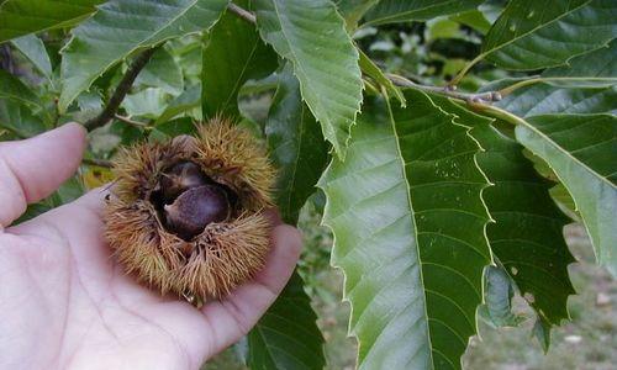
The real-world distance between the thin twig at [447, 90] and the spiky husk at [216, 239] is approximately 123 mm.
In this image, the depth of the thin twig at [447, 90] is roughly 482 mm.
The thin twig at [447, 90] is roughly 4 mm across.
